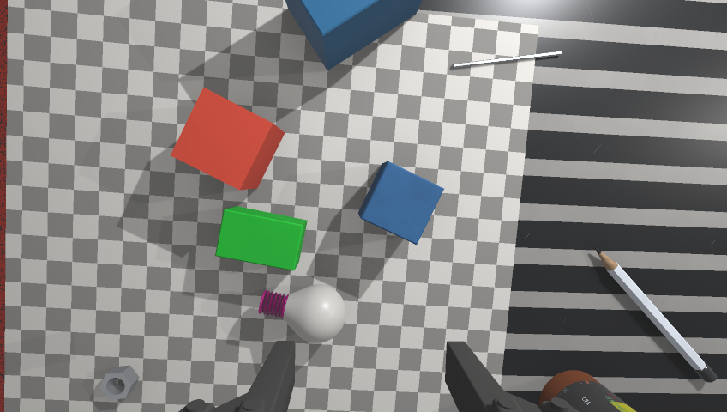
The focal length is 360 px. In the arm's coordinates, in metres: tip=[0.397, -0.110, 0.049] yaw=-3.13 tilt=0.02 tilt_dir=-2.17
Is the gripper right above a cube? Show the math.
Cube: pixel (400, 202)
Spot straight below the gripper: (358, 276)
Offset right in the image: about 0.025 m
Offset up in the image: about 0.059 m
Image right, in the arm's axes = (cos(yaw), sin(yaw)) = (cos(-3.13), sin(-3.13)) = (-1.000, -0.012)
Image up, in the arm's axes = (-sin(yaw), cos(yaw)) = (0.012, -1.000)
Move = offset right * image right + offset up * image up = 0.025 * (-1.000, -0.012) + 0.059 * (0.012, -1.000) = (-0.024, -0.059) m
New position = tip + move = (0.397, -0.110) + (-0.024, -0.059) = (0.373, -0.169) m
Distance to move = sqrt((-0.024)^2 + (-0.059)^2) = 0.064 m
Lined up (within 0.02 m)? 0.064 >= 0.02, so no
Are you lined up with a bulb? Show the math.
Bulb: pixel (308, 312)
Spot straight below the gripper: (358, 276)
Offset right in the image: about -0.033 m
Offset up in the image: about -0.014 m
Image right, in the arm's axes = (cos(yaw), sin(yaw)) = (cos(-3.13), sin(-3.13)) = (-1.000, -0.012)
Image up, in the arm's axes = (-sin(yaw), cos(yaw)) = (0.012, -1.000)
Move = offset right * image right + offset up * image up = -0.033 * (-1.000, -0.012) + (-0.014) * (0.012, -1.000) = (0.033, 0.014) m
New position = tip + move = (0.397, -0.110) + (0.033, 0.014) = (0.430, -0.096) m
Distance to move = sqrt(0.033^2 + 0.014^2) = 0.036 m
Lined up (within 0.02 m)? 0.036 >= 0.02, so no
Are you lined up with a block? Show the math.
Block: pixel (261, 238)
Spot straight below the gripper: (358, 276)
Offset right in the image: about -0.065 m
Offset up in the image: about 0.033 m
Image right, in the arm's axes = (cos(yaw), sin(yaw)) = (cos(-3.13), sin(-3.13)) = (-1.000, -0.012)
Image up, in the arm's axes = (-sin(yaw), cos(yaw)) = (0.012, -1.000)
Move = offset right * image right + offset up * image up = -0.065 * (-1.000, -0.012) + 0.033 * (0.012, -1.000) = (0.065, -0.032) m
New position = tip + move = (0.397, -0.110) + (0.065, -0.032) = (0.462, -0.142) m
Distance to move = sqrt(0.065^2 + (-0.032)^2) = 0.072 m
Lined up (within 0.02 m)? 0.072 >= 0.02, so no
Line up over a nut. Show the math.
Nut: pixel (114, 387)
Spot straight below the gripper: (358, 276)
Offset right in the image: about -0.176 m
Offset up in the image: about -0.082 m
Image right, in the arm's axes = (cos(yaw), sin(yaw)) = (cos(-3.13), sin(-3.13)) = (-1.000, -0.012)
Image up, in the arm's axes = (-sin(yaw), cos(yaw)) = (0.012, -1.000)
Move = offset right * image right + offset up * image up = -0.176 * (-1.000, -0.012) + (-0.082) * (0.012, -1.000) = (0.175, 0.084) m
New position = tip + move = (0.397, -0.110) + (0.175, 0.084) = (0.572, -0.026) m
Distance to move = sqrt(0.175^2 + 0.084^2) = 0.194 m
Lined up before moving (within 0.02 m)? 0.194 >= 0.02, so no
